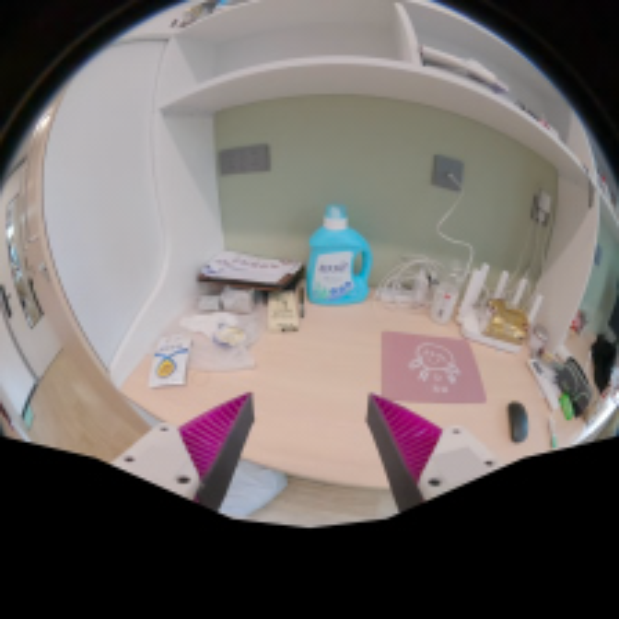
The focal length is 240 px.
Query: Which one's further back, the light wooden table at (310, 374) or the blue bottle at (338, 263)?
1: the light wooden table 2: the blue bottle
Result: 2
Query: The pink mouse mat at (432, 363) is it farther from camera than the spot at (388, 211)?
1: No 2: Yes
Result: 1
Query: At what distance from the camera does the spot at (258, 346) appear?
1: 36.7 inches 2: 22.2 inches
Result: 2
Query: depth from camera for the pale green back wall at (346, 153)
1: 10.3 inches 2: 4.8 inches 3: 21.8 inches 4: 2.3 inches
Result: 3
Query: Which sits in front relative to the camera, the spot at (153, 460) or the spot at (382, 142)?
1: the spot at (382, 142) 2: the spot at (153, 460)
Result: 2
